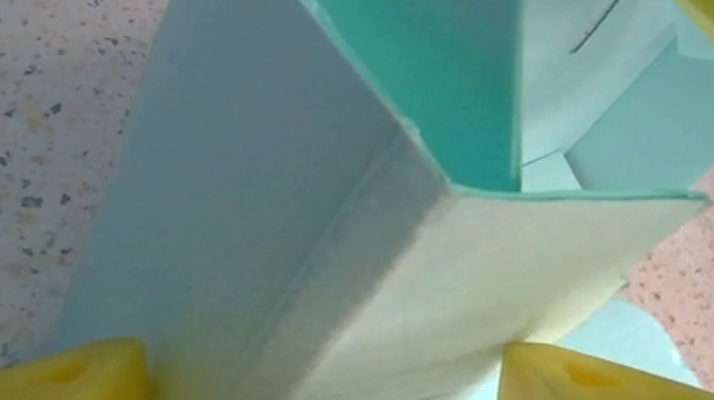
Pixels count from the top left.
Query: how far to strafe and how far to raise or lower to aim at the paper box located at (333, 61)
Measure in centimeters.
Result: right by 0.1 centimeters, then up by 4.9 centimeters
